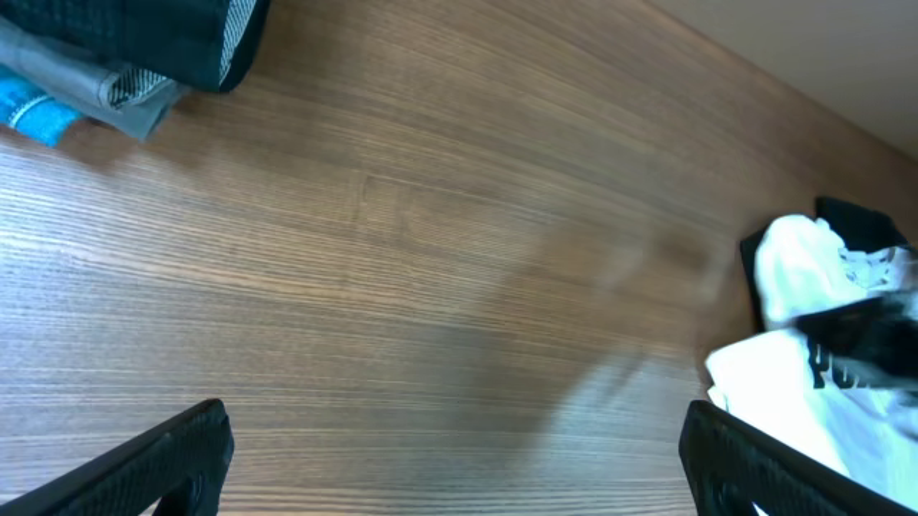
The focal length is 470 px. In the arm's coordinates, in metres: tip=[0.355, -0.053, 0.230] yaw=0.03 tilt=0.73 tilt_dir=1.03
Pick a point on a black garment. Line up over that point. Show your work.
Black garment: at (161, 35)
Going straight down, the gripper lands at: (299, 353)
Offset right in the picture ≈ -0.078 m
Offset up in the picture ≈ 0.137 m
Picture right, in the arm's axes = (cos(yaw), sin(yaw)) = (cos(0.03), sin(0.03)) = (1.000, 0.030)
Picture up, in the arm's axes = (-sin(yaw), cos(yaw)) = (-0.030, 1.000)
Move = offset right × picture right + offset up × picture up = -0.078 × (1.000, 0.030) + 0.137 × (-0.030, 1.000) = (-0.082, 0.135) m
New position = tip + move = (0.355, -0.053) + (-0.082, 0.135) = (0.273, 0.082) m
Distance to move = √((-0.082)² + 0.135²) = 0.158 m
Already lined up (within 0.02 m)? 0.158 ≥ 0.02, so no
